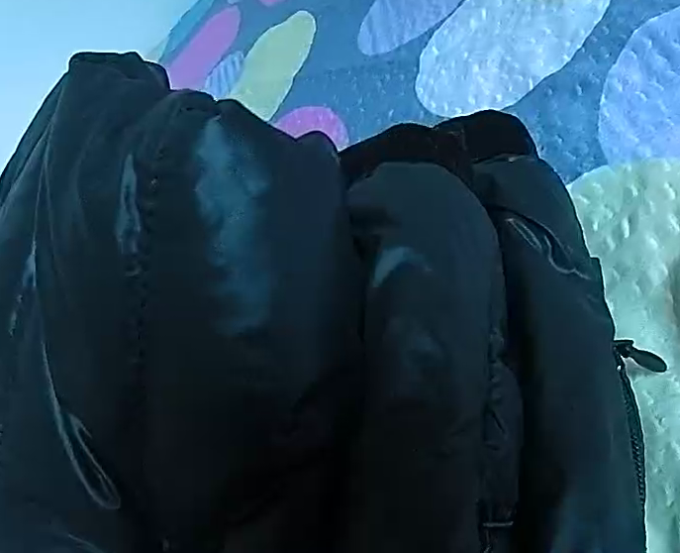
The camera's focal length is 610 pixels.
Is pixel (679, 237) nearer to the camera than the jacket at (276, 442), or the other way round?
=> The jacket at (276, 442).
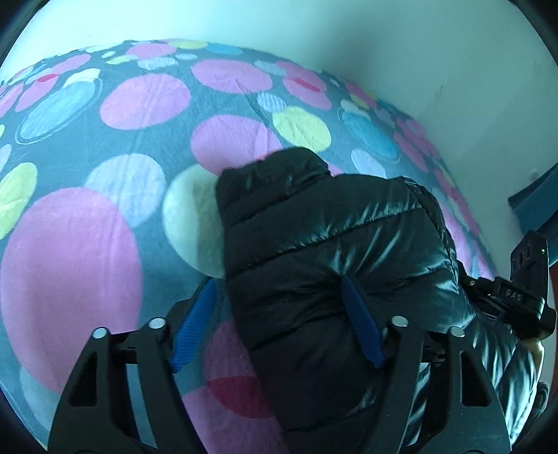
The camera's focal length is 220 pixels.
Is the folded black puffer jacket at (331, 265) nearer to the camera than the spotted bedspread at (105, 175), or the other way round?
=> The folded black puffer jacket.
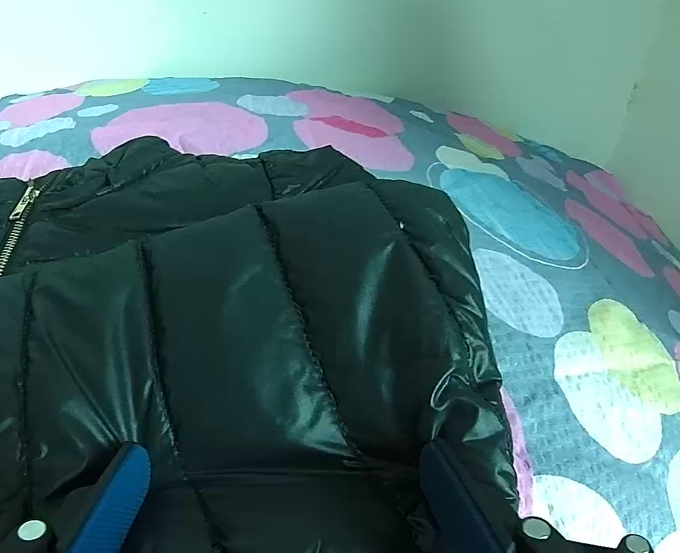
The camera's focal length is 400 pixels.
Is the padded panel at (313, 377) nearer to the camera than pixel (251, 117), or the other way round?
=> The padded panel at (313, 377).
